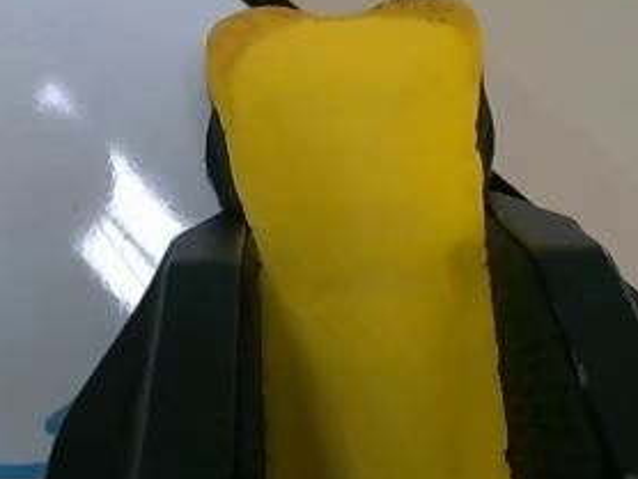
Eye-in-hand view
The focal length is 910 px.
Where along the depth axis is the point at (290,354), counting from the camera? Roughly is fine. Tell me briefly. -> Its depth is about 0.09 m.
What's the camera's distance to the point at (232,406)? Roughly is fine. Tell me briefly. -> Its depth is about 0.07 m.
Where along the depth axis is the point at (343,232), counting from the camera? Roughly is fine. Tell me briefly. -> Depth: 0.09 m.
